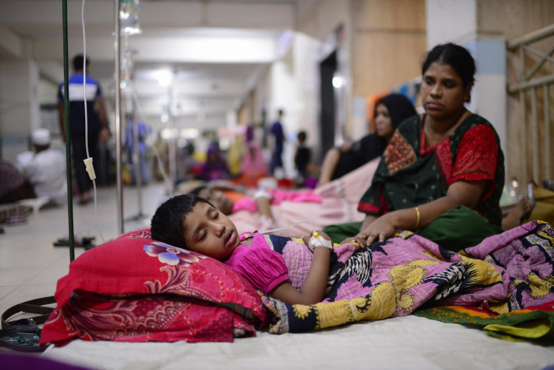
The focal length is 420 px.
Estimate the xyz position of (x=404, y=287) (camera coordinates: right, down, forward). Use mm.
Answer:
(444, 357, 1468)

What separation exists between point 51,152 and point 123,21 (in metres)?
2.79

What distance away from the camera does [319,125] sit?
27.4 ft

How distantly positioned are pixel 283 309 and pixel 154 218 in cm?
56

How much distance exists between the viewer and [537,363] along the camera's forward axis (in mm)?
1010

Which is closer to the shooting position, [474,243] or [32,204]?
[474,243]

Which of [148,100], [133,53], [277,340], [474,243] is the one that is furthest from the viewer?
[148,100]

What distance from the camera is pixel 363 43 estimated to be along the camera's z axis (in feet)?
20.7

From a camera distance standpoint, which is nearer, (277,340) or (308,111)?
(277,340)

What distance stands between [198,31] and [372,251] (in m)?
9.91

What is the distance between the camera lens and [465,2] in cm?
343

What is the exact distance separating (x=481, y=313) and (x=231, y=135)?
15662mm

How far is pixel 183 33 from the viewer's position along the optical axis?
10.6 metres

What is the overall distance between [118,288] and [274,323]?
0.47 m

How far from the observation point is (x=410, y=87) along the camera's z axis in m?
4.52

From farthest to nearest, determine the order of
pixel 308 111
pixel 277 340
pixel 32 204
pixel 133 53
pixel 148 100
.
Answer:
1. pixel 148 100
2. pixel 308 111
3. pixel 32 204
4. pixel 133 53
5. pixel 277 340

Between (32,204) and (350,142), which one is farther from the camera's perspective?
(32,204)

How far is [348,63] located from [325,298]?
18.0ft

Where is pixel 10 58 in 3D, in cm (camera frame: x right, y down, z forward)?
(-656, -311, 1036)

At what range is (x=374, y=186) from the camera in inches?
83.8

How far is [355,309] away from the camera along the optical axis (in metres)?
1.31

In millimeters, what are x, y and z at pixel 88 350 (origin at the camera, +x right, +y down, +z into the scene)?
(-501, 437, 1114)

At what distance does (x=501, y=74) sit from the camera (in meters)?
3.38
